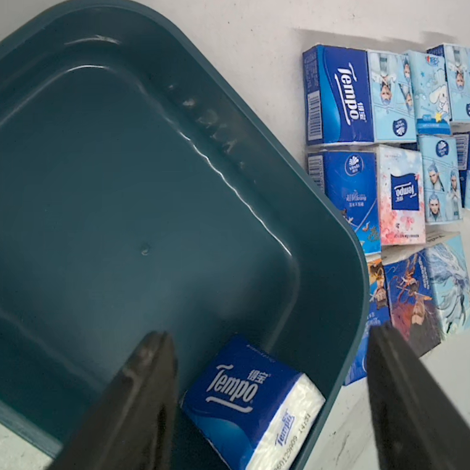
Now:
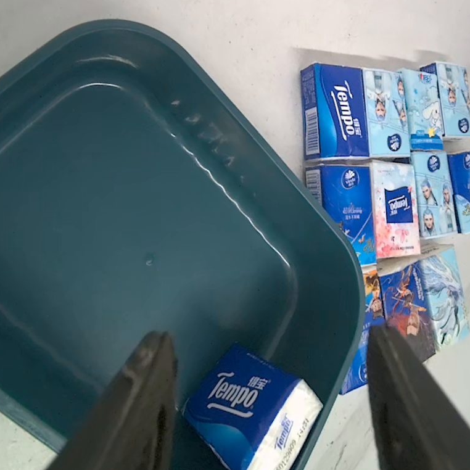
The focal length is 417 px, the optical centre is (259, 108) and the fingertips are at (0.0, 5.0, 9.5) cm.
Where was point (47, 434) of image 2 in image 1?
[35, 434]
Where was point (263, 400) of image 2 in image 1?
[263, 395]
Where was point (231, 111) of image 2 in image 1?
[230, 96]
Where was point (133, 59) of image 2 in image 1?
[126, 40]
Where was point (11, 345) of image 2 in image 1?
out of view
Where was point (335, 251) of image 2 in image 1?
[339, 241]
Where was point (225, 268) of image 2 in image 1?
[223, 258]
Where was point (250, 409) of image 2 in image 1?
[250, 404]
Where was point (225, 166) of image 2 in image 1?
[224, 153]
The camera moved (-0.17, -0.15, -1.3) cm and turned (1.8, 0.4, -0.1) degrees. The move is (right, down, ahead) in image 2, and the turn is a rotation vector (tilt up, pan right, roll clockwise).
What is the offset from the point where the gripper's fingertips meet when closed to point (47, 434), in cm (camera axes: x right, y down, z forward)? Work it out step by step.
Match in image 1: (35, 434)
Lens distortion: small
Corrected for the turn = (35, 434) rotated by (-1.8, -0.4, 0.1) degrees = (25, 457)
Parallax in y = 457 − 434 = 23 px
Pixels from centre = 457 − 108 = 349 px
Depth = (focal length × move down − pixels from centre × move ahead) / parallax = (417 × (-0.15) − 349 × (-1.3)) / 23 = (-62.55 − (-453.7)) / 23 = 391.15 / 23 = 17.0 cm
Right of the camera ≈ -8.7 cm
Down from the camera ≈ 12.5 cm
Offset = (right, down, depth) − fingertips = (-8.7, 12.5, 17.0) − (0.0, 5.0, 9.5) = (-8.7, 7.5, 7.5) cm
Would closing now pinch that exact spot? no
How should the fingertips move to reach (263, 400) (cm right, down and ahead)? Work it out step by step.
Match in image 1: (263, 395)
Lens distortion: small
Corrected for the turn = (263, 395) rotated by (-1.8, -0.4, 0.1) degrees = (260, 415)
Parallax in y = 415 − 400 = 15 px
Pixels from centre = 415 − 108 = 307 px
Depth = (focal length × move down − pixels from centre × move ahead) / parallax = (417 × (-0.15) − 307 × (-1.3)) / 15 = (-62.55 − (-399.1)) / 15 = 336.55 / 15 = 22.4 cm
Right of the camera ≈ 0.1 cm
Down from the camera ≈ 14.7 cm
Offset = (right, down, depth) − fingertips = (0.1, 14.7, 22.4) − (0.0, 5.0, 9.5) = (0.1, 9.7, 12.9) cm
Would closing now pinch that exact spot? no
